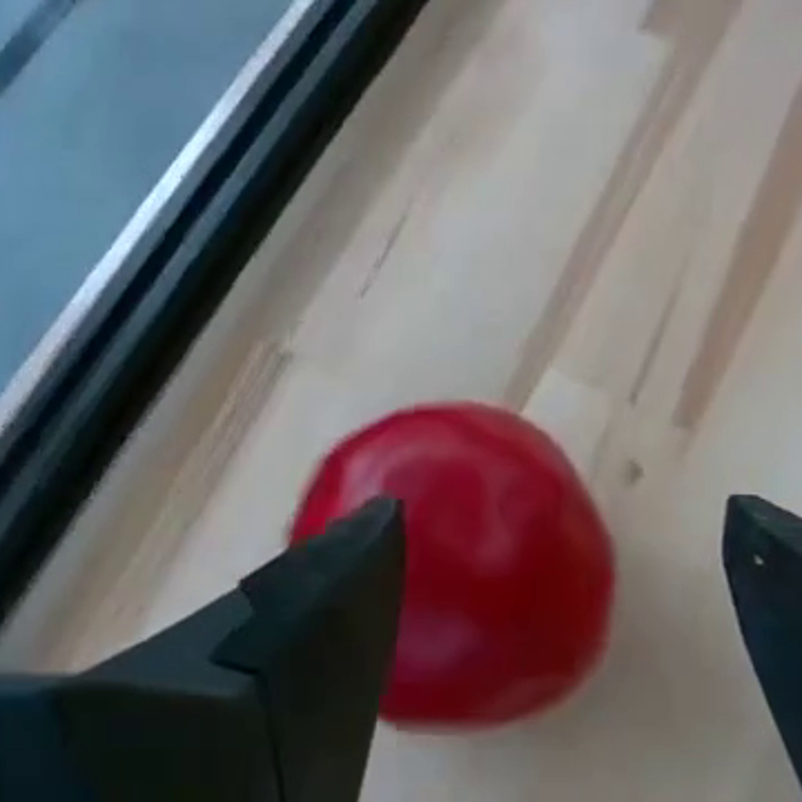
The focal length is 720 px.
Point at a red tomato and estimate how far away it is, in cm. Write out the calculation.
Position in the image: (506, 535)
Edge pixels: (388, 418), (539, 709)
Span in pixels = √((539 - 388)² + (709 - 418)²) = 328 px
True span ≈ 6.3 cm
Distance from the camera = focal length × true span / span in pixels = 720 × 6.3 / 328 = 13.8 cm
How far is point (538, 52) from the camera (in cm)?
23.2
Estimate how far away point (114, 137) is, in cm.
138.0
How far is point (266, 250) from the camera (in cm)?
21.9
